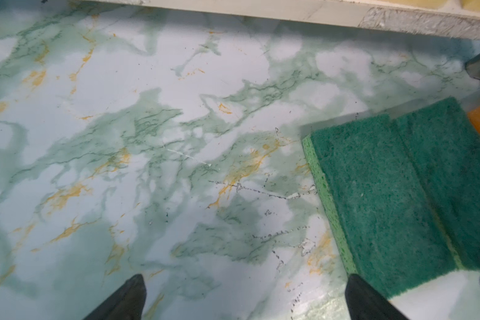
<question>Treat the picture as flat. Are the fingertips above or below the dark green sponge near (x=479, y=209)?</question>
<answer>below</answer>
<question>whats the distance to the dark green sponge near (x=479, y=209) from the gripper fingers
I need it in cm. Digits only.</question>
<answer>18.9</answer>
